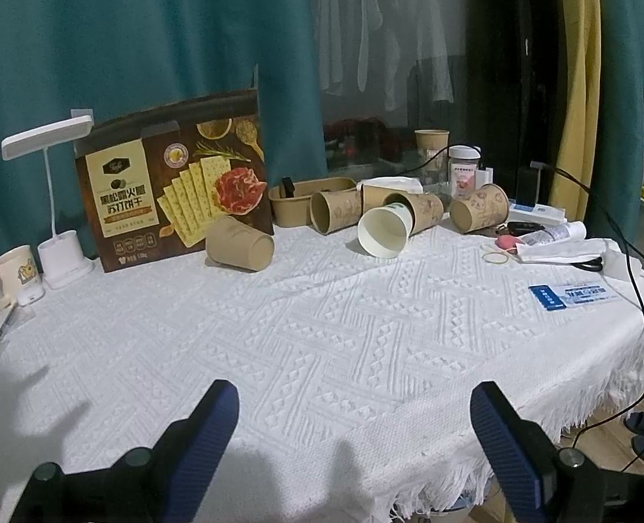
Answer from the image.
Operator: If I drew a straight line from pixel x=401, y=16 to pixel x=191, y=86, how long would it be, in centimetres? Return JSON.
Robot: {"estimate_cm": 82.3}
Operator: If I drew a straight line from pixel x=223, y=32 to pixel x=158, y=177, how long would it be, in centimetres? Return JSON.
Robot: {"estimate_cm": 31.4}
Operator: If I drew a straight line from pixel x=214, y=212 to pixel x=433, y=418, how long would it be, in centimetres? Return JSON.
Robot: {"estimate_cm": 48.4}
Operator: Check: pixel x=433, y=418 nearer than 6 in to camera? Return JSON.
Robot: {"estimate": false}
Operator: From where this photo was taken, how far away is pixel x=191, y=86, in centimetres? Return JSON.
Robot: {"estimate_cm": 62.0}
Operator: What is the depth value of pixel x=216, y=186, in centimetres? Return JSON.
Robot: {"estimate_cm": 57.5}
